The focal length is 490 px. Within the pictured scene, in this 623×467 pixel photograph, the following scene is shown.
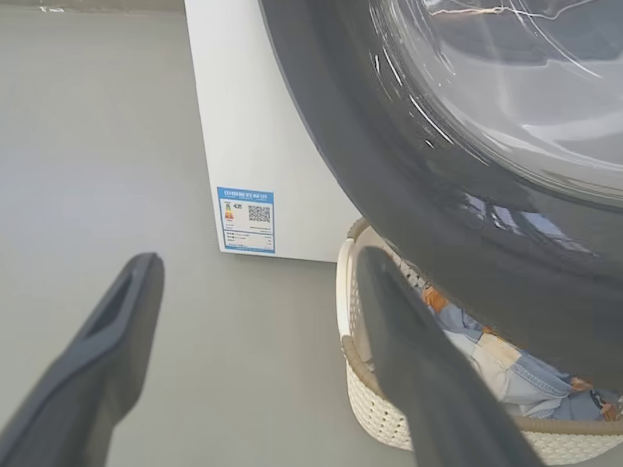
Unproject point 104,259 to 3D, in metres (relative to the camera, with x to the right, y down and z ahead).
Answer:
(-0.270, 0.035, 0.633)

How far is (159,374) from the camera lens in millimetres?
534

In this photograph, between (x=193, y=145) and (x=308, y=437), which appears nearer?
(x=308, y=437)

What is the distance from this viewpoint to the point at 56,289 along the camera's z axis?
59.9 centimetres

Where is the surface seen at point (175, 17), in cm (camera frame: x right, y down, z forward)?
(-32.7, -51.6, 112.1)

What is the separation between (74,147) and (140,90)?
191 millimetres

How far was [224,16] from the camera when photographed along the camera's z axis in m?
0.391

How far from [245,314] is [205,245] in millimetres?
120

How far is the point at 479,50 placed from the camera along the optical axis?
419 millimetres

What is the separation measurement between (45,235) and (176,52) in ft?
1.725

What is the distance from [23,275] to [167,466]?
31.2 cm

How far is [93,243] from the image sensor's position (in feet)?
2.131

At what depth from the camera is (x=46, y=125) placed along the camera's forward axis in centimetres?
82.2

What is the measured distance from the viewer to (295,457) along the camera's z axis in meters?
0.489

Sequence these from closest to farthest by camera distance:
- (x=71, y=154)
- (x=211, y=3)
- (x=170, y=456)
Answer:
1. (x=211, y=3)
2. (x=170, y=456)
3. (x=71, y=154)

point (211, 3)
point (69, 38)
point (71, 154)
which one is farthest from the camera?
point (69, 38)

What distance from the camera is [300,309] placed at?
59.8 centimetres

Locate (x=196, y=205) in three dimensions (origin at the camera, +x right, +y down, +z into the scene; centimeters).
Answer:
(-16.6, -3.9, 70.3)

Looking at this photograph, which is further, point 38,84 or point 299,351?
point 38,84

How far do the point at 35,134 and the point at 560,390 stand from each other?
2.714 ft

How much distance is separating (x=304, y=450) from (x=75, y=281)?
34.0 centimetres

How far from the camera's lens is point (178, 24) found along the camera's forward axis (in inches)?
43.30

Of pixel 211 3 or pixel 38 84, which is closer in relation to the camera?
pixel 211 3
